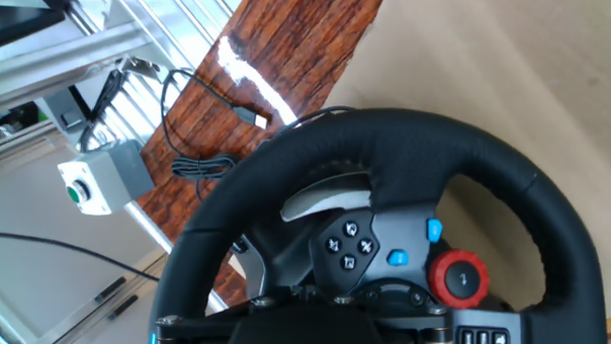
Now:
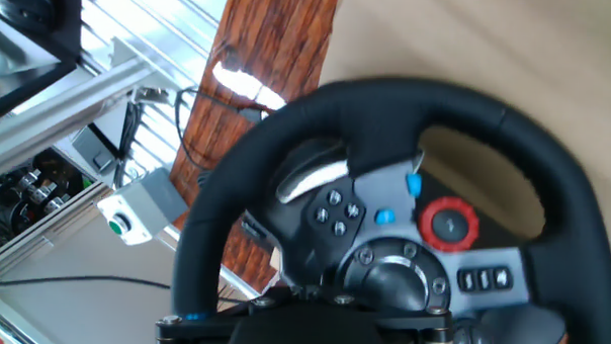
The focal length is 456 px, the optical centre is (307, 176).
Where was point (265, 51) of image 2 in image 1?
[276, 55]
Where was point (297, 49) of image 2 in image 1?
[311, 62]
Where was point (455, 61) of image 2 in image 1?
[472, 119]
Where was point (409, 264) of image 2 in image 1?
hidden
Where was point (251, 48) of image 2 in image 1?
[261, 47]
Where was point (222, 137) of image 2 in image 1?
[207, 127]
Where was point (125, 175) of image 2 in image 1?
[93, 138]
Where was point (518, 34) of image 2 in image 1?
[542, 112]
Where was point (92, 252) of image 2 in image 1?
[35, 191]
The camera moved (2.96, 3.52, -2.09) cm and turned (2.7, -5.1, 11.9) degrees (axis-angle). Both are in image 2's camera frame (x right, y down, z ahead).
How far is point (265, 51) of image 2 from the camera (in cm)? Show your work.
Same point in image 1: (276, 55)
Lens distortion: small
Without the rotation = (276, 55) rotated by (-2.7, 5.1, -11.9) degrees = (295, 83)
Disparity in y = 83 - 51 = 32 px
Pixels from centre = 83 - 176 = -93 px
Depth = (focal length × move down - pixels from centre × move ahead) / disparity = (456 × 3.52 - (-93) × (-2.09)) / 32 = (1605.12 - 194.37) / 32 = 1410.75 / 32 = 44.1 cm
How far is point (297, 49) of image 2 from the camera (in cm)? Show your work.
Same point in image 1: (311, 62)
Lens distortion: small
Without the rotation = (311, 62) rotated by (-2.7, 5.1, -11.9) degrees = (330, 82)
Disparity in x = 330 - 297 = 33 px
Pixels from centre = 330 - 307 = 23 px
Depth = (focal length × move right - pixels from centre × move ahead) / disparity = (456 × 2.96 - 23 × (-2.09)) / 33 = (1349.76 - (-48.07)) / 33 = 1397.83 / 33 = 42.4 cm
